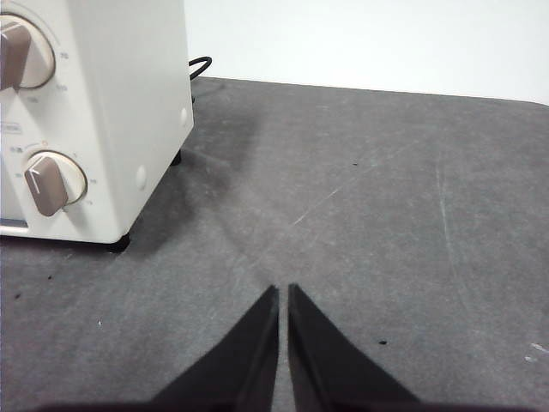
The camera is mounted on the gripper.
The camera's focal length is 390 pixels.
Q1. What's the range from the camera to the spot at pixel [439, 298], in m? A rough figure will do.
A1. It's 0.28 m away.

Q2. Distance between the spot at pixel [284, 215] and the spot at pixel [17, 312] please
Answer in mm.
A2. My estimate is 210 mm.

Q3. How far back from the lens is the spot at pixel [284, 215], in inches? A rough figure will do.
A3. About 14 in.

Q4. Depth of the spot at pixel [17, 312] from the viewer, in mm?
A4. It's 248 mm away.

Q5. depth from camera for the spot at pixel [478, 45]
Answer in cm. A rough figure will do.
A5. It's about 62 cm away.

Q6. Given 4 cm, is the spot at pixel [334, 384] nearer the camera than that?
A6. No.

